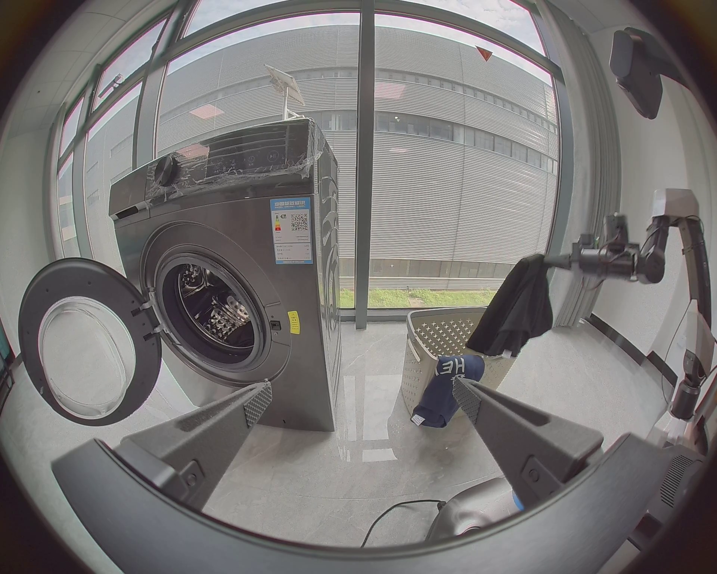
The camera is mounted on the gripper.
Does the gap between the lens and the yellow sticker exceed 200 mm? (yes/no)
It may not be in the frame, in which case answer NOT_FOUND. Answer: yes
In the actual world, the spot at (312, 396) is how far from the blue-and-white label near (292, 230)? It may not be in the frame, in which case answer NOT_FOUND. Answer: About 421 mm apart.
